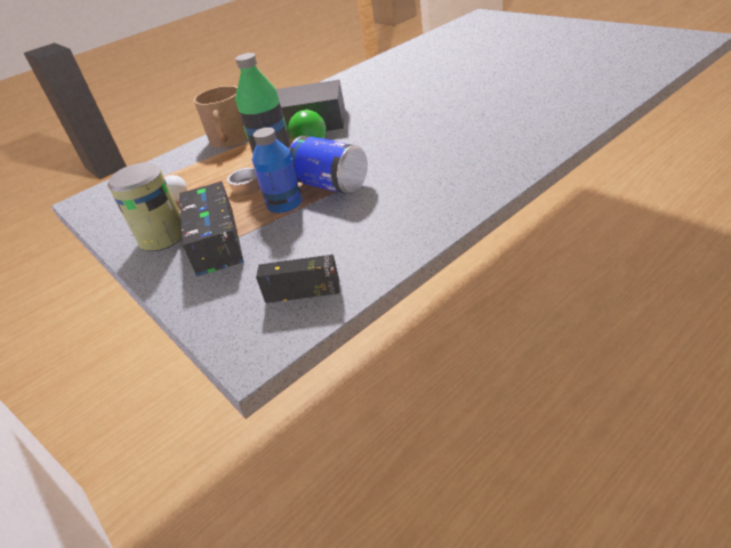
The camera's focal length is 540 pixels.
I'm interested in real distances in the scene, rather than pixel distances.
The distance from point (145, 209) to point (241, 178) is 20.6 centimeters.
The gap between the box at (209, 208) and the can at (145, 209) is 0.7 centimeters.
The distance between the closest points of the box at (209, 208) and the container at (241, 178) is 4.1 centimeters.
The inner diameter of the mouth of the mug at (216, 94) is 8.3 centimeters.
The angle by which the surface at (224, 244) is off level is 90°.
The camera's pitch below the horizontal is 39°.
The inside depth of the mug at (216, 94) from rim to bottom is 8.6 centimeters.
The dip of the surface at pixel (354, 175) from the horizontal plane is 90°.
